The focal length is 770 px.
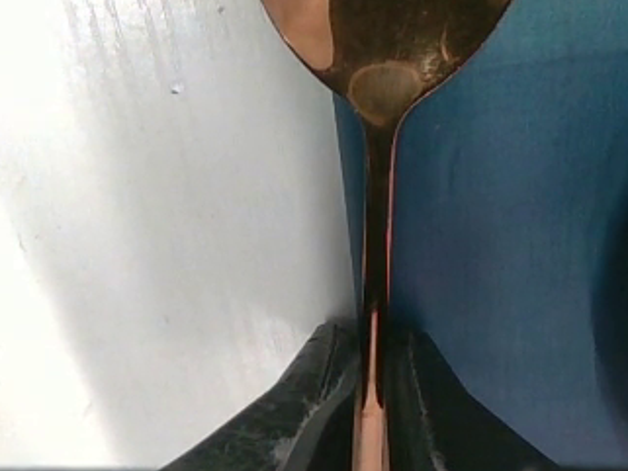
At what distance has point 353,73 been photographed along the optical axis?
105 millimetres

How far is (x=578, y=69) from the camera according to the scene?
117mm

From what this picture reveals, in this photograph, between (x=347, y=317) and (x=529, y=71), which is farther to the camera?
(x=347, y=317)

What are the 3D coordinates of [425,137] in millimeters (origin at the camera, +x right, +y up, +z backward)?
(18, 16, -122)

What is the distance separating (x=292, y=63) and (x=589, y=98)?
48 mm

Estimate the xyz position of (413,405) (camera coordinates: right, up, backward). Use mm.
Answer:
(13, -22, -99)

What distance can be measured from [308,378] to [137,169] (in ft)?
0.161

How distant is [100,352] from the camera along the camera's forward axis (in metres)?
0.153

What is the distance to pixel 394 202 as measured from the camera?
0.127 metres

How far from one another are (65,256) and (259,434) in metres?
0.068

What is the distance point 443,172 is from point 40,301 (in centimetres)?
7.9

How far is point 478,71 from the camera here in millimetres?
117

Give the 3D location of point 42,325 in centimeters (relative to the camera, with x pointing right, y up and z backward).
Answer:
(-5.1, -1.7, -15.1)

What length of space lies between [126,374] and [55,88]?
0.058 m

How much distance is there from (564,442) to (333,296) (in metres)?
0.056

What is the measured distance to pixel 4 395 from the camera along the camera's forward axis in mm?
159

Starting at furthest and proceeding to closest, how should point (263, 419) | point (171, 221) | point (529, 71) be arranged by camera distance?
point (171, 221) > point (529, 71) > point (263, 419)

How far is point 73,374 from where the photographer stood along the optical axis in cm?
15.6

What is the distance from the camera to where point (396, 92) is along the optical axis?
10.7cm

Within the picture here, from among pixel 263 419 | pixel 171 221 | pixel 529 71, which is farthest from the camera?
pixel 171 221

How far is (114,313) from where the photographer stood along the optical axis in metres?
0.149

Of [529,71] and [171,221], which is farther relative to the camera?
[171,221]

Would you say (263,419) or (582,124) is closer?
(263,419)
